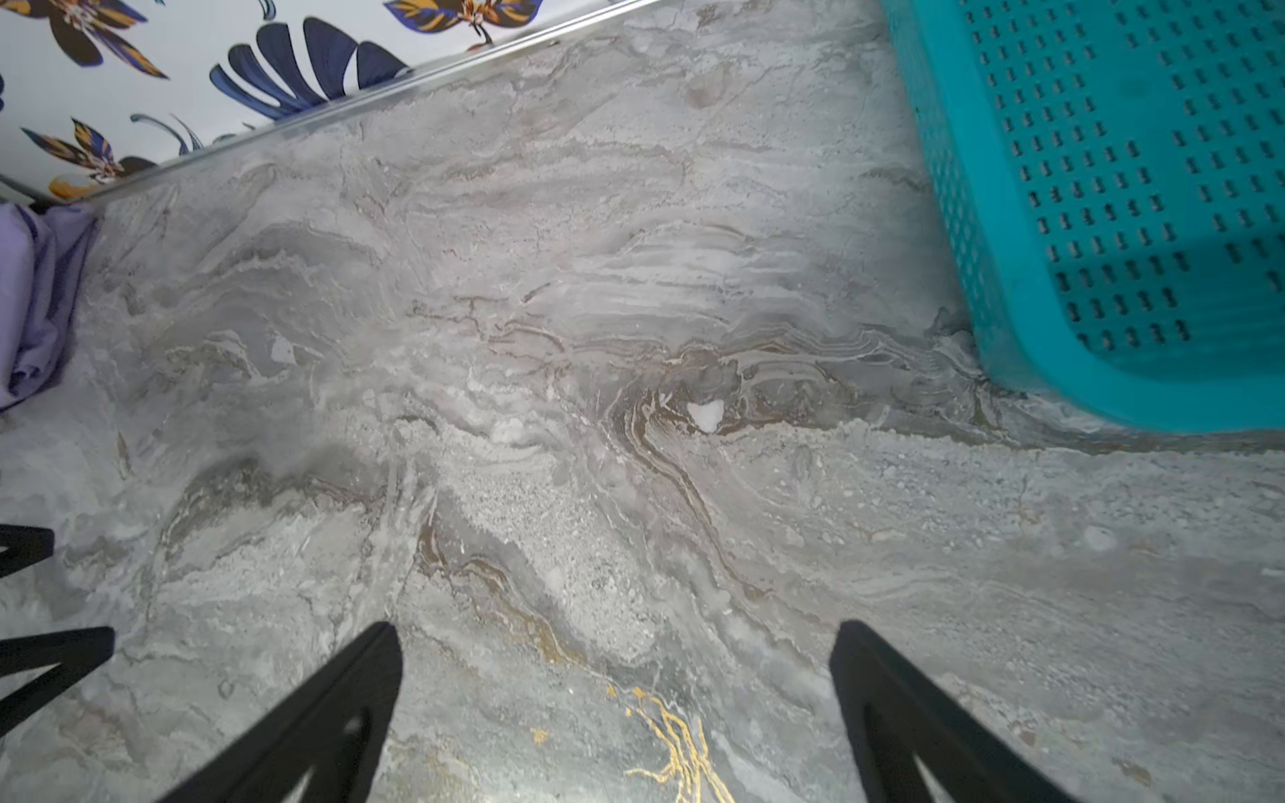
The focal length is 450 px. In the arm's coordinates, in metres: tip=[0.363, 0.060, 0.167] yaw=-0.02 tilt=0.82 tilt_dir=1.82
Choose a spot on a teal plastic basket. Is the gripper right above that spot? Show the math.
Teal plastic basket: at (1114, 410)
Going straight down, the gripper lands at: (703, 593)
Offset right in the picture ~ 0.127 m
Offset up in the picture ~ 0.055 m
Picture right, in the arm's axes = (cos(yaw), sin(yaw)) = (cos(-0.02), sin(-0.02)) = (1.000, -0.020)
Picture up, in the arm's axes = (-sin(yaw), cos(yaw)) = (0.020, 1.000)
Move = offset right * picture right + offset up * picture up = 0.127 * (1.000, -0.020) + 0.055 * (0.020, 1.000) = (0.128, 0.052) m
Goal = tip + move = (0.363, 0.060) + (0.128, 0.052) = (0.491, 0.112) m
Length of the move = sqrt(0.128**2 + 0.052**2) = 0.138 m
Lined up (within 0.02 m)? 0.138 >= 0.02, so no
